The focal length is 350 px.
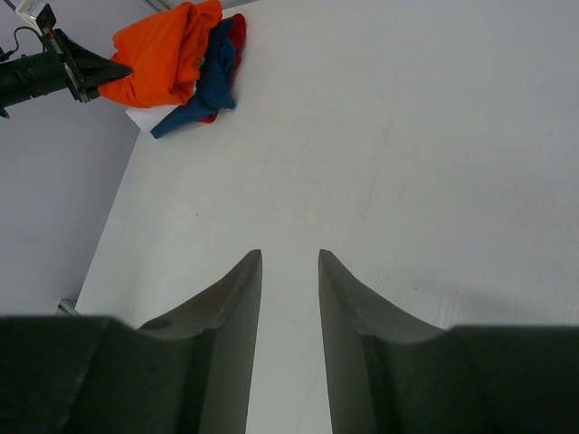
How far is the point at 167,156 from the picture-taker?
69.8 centimetres

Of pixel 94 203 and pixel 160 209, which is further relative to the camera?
pixel 94 203

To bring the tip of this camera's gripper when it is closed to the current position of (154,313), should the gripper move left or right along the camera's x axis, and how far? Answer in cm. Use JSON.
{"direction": "left", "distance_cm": 23.8}

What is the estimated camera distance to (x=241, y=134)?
0.593 metres

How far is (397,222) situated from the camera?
1.322 feet

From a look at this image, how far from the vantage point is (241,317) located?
8.2 cm

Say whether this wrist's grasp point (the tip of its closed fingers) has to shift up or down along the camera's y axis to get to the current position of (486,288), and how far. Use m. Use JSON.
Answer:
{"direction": "down", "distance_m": 0.053}

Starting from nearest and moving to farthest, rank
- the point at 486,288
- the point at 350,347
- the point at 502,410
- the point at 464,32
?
the point at 502,410
the point at 350,347
the point at 486,288
the point at 464,32

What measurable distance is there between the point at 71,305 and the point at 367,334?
2.933 ft

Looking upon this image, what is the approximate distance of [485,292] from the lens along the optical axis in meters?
0.340

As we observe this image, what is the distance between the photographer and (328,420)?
39.1cm

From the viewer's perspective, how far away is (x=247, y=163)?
565 millimetres

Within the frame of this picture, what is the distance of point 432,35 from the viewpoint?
0.460 m

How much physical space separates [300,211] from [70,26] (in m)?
0.626

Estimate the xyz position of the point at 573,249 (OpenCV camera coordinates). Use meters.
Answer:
(0.251, 0.028, 0.304)

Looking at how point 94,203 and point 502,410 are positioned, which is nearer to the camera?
point 502,410

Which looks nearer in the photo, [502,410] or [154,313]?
[502,410]

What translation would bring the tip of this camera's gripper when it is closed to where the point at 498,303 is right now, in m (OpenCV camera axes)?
(0.203, 0.067, 0.185)

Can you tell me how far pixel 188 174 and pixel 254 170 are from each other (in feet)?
0.530

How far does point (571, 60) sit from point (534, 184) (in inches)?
5.53

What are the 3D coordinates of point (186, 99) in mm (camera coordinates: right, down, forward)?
(-179, -201, 585)

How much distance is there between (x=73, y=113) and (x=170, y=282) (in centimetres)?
43.9

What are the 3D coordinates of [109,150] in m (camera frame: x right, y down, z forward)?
(-0.428, -0.157, 0.802)

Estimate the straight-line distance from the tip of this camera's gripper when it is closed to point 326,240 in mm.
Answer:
306

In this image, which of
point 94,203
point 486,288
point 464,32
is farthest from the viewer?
point 94,203

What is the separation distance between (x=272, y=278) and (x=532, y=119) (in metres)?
0.356

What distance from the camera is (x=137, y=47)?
56.4 cm
